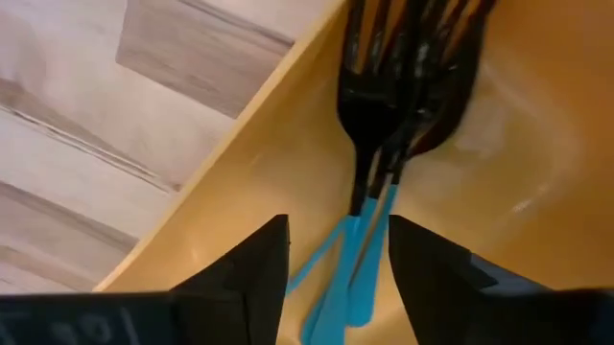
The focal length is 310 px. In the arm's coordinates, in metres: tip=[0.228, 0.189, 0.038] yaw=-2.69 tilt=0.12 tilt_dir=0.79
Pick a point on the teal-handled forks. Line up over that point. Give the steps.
Teal-handled forks: at (369, 200)
Going straight down, the gripper lands at: (345, 172)
Error right in the image ~ 0.012 m
Error up in the image ~ -0.014 m
Image right, in the arm's axes = (cos(yaw), sin(yaw)) = (cos(-2.69), sin(-2.69)) = (-0.900, -0.436)
Image up, in the arm's axes = (-sin(yaw), cos(yaw)) = (0.436, -0.900)
Move = error right * image right + error up * image up = 0.012 * (-0.900, -0.436) + (-0.014) * (0.436, -0.900) = (-0.017, 0.007) m
Target = tip + move = (0.228, 0.189) + (-0.017, 0.007) = (0.211, 0.196) m
Length of the move = sqrt((-0.017)**2 + 0.007**2) = 0.018 m
Already lined up (within 0.02 m)? 0.018 < 0.02, so yes
